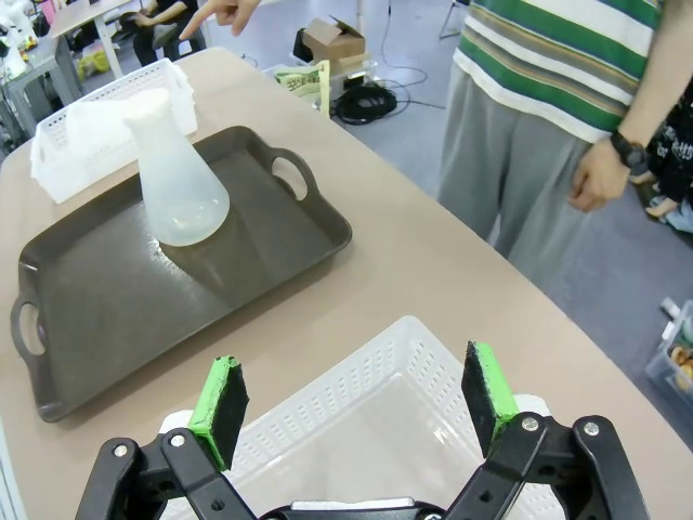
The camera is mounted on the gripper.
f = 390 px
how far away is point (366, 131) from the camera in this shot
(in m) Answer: The depth is 1.995 metres.
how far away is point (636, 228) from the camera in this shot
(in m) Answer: The depth is 1.523 metres.
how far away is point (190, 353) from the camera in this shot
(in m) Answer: The depth is 0.359 metres.
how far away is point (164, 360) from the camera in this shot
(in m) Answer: The depth is 0.355 metres.
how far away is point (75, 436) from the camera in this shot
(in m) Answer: The depth is 0.304 metres.
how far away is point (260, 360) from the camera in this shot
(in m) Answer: The depth is 0.355 metres.
